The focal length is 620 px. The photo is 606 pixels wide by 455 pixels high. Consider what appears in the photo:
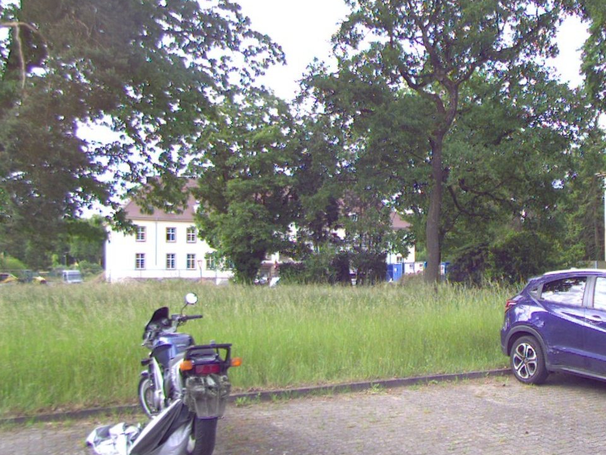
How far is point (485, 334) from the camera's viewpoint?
32.7 ft

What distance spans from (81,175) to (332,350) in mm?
19900

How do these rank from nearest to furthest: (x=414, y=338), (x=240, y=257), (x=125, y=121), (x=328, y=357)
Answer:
(x=328, y=357)
(x=414, y=338)
(x=125, y=121)
(x=240, y=257)

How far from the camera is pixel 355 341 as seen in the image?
9.18m

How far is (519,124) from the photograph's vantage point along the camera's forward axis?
22686 mm

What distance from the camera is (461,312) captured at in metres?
11.2

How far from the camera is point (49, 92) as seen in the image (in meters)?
22.4

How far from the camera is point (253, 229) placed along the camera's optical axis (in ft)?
159

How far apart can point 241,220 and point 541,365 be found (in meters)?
41.7

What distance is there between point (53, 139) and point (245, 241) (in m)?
32.4

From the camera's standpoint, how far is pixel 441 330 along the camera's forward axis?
9812 millimetres

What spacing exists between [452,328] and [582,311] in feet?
9.45

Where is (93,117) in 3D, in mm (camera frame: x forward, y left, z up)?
(21602, 6721, 3402)

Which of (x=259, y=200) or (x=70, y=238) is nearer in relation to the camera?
(x=70, y=238)

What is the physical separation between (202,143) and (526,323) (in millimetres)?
46628

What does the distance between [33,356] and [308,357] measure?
3.37 meters

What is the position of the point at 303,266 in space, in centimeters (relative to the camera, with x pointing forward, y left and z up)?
(4840, -22, -295)

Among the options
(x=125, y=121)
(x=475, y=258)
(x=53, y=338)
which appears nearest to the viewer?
(x=53, y=338)

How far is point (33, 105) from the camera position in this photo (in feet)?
67.2

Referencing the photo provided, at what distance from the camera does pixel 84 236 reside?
30.5 m

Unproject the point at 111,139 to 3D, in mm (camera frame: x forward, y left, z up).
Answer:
(29292, 8356, 3715)

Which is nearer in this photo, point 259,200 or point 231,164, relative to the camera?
point 259,200

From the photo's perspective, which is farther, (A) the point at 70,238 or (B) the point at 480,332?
(A) the point at 70,238
